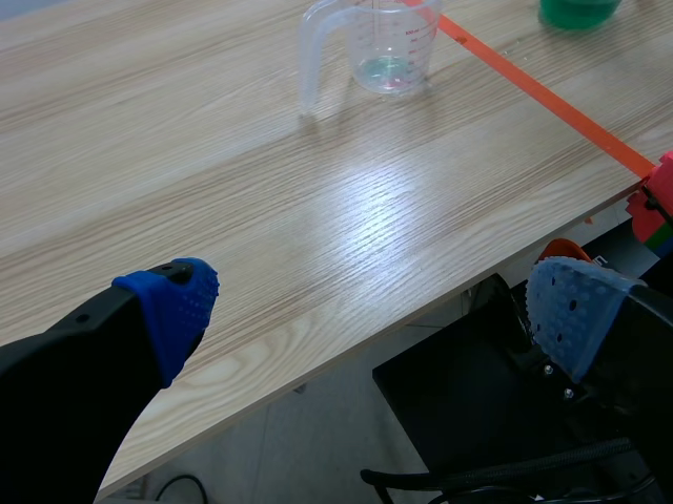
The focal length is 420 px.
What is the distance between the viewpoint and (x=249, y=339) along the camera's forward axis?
271 mm

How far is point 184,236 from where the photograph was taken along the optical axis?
31.9 centimetres

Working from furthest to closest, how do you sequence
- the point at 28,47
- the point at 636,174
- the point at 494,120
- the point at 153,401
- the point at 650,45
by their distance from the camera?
the point at 28,47 → the point at 650,45 → the point at 494,120 → the point at 636,174 → the point at 153,401

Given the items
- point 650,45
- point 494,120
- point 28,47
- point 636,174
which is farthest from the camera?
point 28,47

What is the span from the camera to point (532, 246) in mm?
299

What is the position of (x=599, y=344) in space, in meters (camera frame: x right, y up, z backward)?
(0.053, -0.017, -0.084)

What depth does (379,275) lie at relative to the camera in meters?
0.290

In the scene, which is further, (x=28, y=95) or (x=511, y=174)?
(x=28, y=95)

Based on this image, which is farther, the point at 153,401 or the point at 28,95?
the point at 28,95

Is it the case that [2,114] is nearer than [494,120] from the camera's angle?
No

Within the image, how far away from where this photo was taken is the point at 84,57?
459mm

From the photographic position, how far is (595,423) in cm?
42.3

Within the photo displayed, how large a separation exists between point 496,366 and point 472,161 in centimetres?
25.6

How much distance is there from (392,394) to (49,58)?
1.805 ft

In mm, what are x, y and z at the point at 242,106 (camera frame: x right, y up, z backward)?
(-93, 148, -395)

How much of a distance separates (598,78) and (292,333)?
0.367 meters

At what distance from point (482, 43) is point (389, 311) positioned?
31.7cm

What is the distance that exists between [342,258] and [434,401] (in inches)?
10.24

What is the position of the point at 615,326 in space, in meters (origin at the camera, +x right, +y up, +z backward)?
(0.054, -0.013, -0.081)

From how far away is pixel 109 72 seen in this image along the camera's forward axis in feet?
1.441

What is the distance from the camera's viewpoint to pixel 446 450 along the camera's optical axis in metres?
0.446

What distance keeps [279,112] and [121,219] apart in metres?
0.169

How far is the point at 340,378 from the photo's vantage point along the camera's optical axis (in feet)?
3.255
